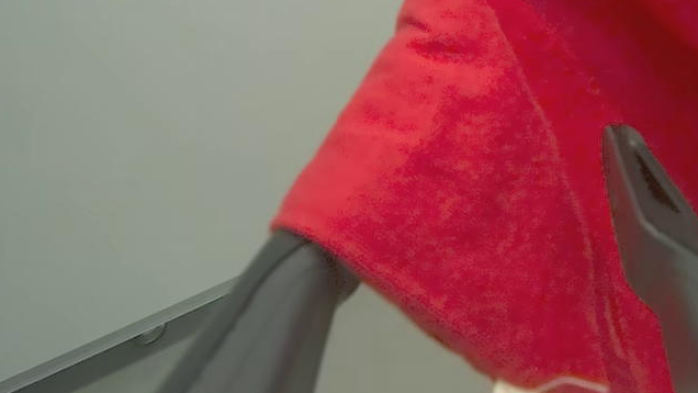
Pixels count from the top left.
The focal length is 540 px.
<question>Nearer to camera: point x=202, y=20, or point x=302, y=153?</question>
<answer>point x=202, y=20</answer>
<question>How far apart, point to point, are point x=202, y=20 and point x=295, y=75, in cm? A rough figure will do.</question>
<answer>around 11 cm</answer>
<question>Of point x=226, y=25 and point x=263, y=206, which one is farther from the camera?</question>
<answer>point x=263, y=206</answer>
